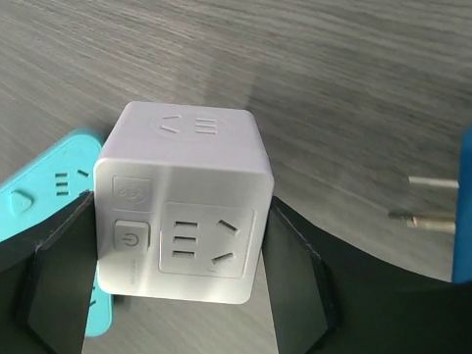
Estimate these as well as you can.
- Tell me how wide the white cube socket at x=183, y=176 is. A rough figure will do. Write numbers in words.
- Fifty-seven millimetres
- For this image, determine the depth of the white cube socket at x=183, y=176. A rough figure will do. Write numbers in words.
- One hundred twenty-three millimetres
